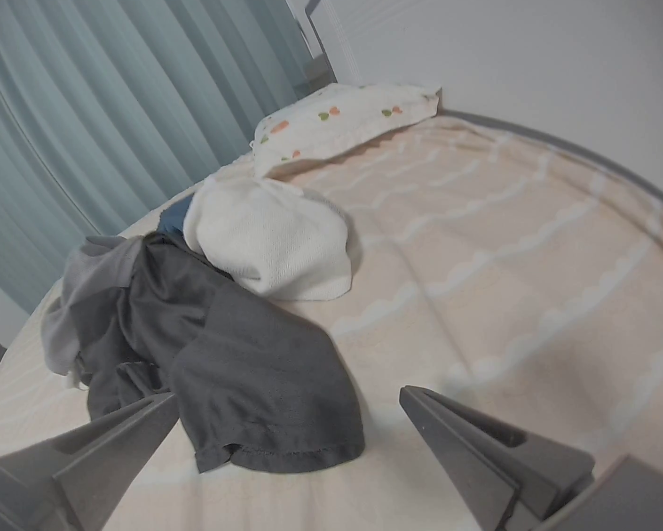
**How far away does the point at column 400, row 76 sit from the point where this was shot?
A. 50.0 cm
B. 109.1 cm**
A.

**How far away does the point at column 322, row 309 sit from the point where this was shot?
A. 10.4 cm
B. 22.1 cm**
B.

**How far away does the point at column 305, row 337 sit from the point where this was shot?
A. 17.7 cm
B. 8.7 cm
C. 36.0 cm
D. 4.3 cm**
A.

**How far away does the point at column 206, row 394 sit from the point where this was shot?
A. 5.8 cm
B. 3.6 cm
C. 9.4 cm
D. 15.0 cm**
D.

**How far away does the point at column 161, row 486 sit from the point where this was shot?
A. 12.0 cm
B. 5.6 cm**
A.

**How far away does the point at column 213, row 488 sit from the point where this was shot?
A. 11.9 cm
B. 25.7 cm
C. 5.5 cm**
A.

